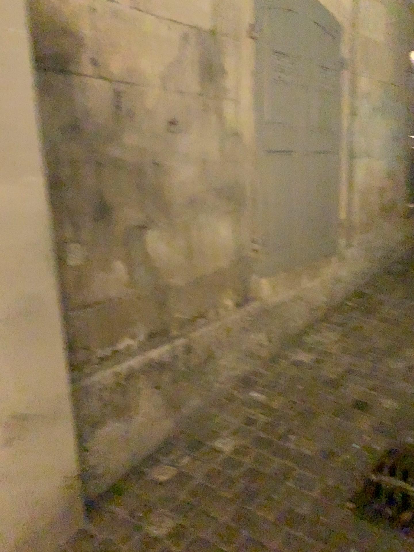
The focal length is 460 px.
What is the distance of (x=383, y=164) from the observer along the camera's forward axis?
4.55m

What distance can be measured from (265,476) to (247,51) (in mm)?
2238

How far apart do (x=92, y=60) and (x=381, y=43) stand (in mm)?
3407

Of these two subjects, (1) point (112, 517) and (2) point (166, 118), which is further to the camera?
(2) point (166, 118)

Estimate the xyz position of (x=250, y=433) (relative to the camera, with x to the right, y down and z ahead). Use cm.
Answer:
(22, 81, 228)

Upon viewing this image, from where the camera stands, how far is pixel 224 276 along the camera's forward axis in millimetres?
2686

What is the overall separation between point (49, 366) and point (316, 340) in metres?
1.95

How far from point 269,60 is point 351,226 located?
1796 mm

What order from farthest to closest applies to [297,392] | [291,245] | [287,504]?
[291,245] > [297,392] > [287,504]

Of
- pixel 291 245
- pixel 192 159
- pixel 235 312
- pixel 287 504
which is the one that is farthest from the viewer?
pixel 291 245

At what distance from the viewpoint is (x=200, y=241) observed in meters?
2.49

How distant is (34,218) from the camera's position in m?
1.62

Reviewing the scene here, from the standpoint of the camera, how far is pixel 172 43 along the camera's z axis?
7.08 ft

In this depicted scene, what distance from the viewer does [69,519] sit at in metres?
1.85

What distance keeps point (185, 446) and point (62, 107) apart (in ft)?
5.27

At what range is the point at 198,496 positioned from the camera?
1.91 m

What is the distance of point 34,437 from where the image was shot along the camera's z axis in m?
1.68

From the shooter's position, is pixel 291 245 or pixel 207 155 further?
pixel 291 245

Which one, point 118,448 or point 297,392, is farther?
point 297,392

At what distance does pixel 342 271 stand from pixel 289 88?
1673 millimetres

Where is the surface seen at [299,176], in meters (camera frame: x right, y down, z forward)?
(0.67, -0.67, 3.28)

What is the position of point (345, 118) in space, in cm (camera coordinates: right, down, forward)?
(115, -126, 380)

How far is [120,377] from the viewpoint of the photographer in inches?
83.2
